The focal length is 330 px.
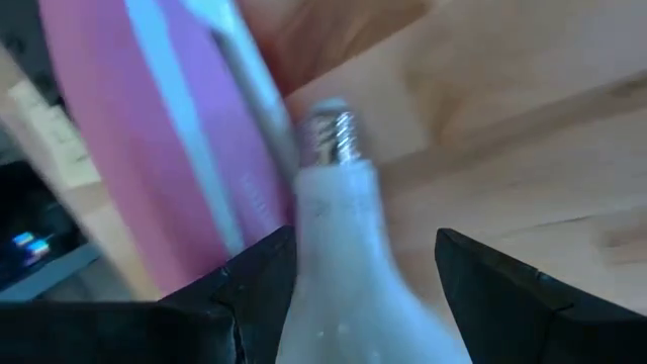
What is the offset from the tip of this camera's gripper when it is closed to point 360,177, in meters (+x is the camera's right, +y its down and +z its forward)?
(0.001, -0.022, 0.002)

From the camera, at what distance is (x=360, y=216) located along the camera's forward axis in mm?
109

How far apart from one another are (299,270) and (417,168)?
6.1 cm

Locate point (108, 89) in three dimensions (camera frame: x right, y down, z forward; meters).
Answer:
(-0.059, -0.026, 0.088)

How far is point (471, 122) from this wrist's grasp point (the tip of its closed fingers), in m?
0.059

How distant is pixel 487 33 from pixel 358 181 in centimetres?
6.2

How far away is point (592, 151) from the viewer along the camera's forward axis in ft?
0.343

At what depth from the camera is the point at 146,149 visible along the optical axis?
91mm

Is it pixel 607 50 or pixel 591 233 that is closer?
pixel 607 50

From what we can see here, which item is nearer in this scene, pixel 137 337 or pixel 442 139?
pixel 137 337

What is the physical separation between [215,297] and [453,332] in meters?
0.138

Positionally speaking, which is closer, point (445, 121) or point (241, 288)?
point (241, 288)

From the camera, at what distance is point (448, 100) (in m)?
0.116

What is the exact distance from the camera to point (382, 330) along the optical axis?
107mm

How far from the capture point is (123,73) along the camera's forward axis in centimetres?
8.8

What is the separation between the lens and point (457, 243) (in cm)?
8.8

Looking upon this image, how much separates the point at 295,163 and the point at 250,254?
50mm

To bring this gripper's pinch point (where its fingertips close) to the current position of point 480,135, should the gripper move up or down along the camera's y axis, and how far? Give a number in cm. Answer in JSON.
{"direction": "up", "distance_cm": 3.6}

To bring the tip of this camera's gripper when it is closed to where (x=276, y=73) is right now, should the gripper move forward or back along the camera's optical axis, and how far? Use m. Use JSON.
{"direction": "forward", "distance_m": 0.028}

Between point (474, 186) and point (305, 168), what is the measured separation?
0.065 m

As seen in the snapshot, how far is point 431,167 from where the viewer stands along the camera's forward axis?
12.9 centimetres

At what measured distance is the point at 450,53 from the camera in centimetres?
10.9

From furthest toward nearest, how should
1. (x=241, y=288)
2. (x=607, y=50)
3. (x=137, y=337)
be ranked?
(x=607, y=50) > (x=241, y=288) > (x=137, y=337)

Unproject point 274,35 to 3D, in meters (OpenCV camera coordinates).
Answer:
(-0.021, -0.060, 0.131)

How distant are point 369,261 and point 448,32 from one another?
0.079m

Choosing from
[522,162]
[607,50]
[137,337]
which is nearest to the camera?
[137,337]

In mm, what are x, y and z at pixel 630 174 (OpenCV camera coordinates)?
(97, -3, 103)
